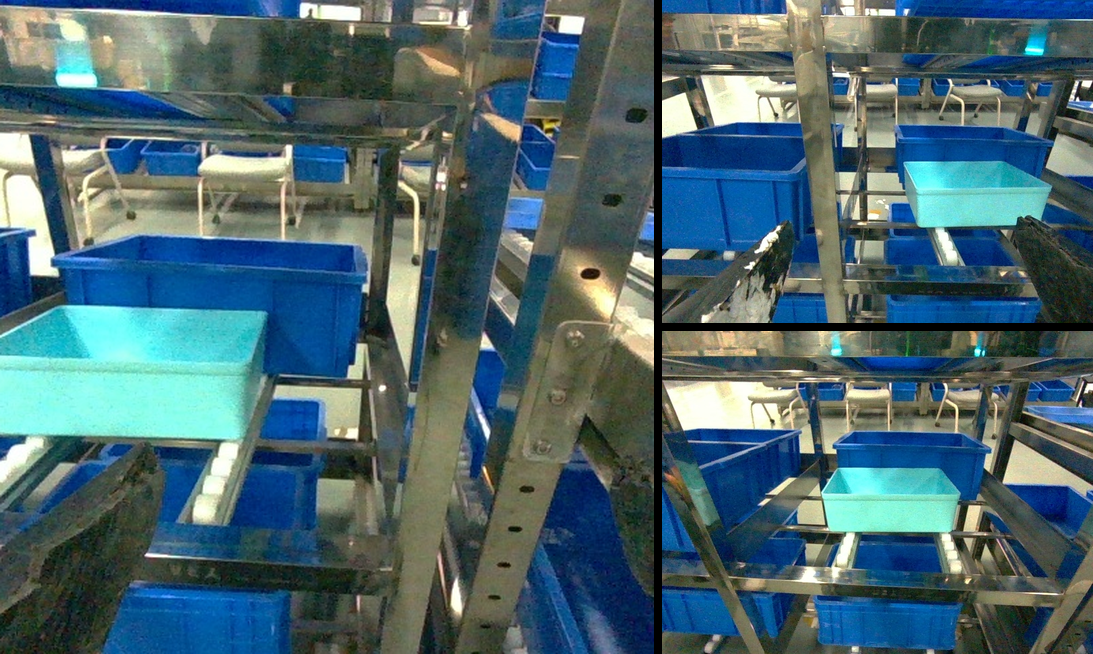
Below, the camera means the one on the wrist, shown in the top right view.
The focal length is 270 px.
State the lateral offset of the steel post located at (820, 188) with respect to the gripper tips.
9.9 centimeters left
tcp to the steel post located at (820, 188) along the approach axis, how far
25.4 centimeters
